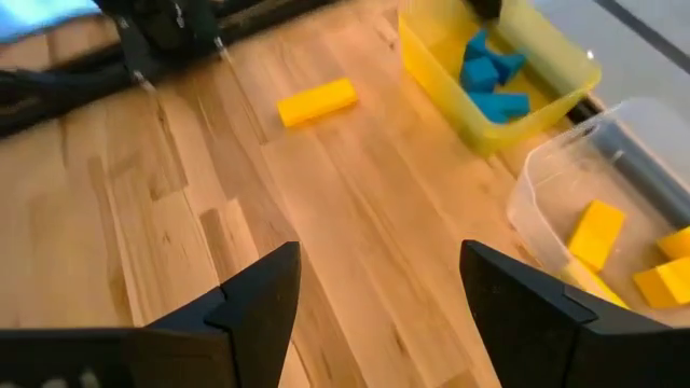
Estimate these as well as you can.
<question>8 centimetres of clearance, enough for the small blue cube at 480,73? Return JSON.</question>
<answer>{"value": true}</answer>
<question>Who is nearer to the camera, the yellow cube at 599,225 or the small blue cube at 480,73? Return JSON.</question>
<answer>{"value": "yellow cube"}</answer>
